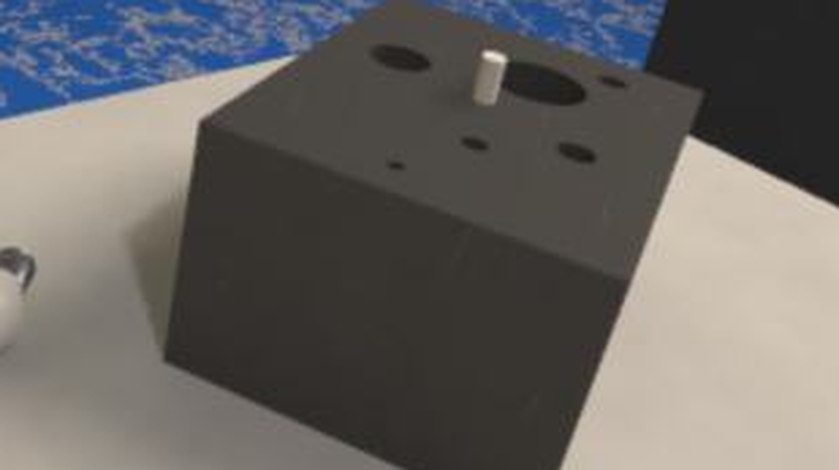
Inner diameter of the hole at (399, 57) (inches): 0.7
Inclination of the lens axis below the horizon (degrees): 30
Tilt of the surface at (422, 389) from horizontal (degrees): 90
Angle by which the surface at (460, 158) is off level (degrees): 4
